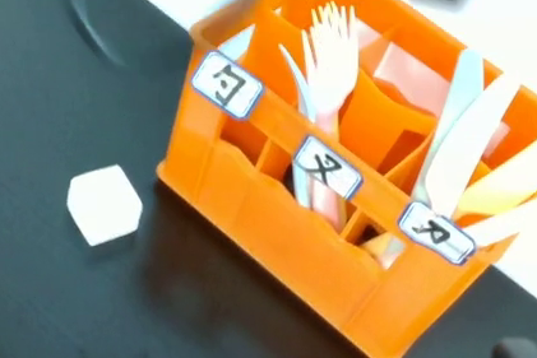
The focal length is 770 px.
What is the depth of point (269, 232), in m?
0.476
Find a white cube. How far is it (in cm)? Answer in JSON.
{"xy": [105, 204], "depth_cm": 47.2}
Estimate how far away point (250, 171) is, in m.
0.458
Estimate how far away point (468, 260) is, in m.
0.387
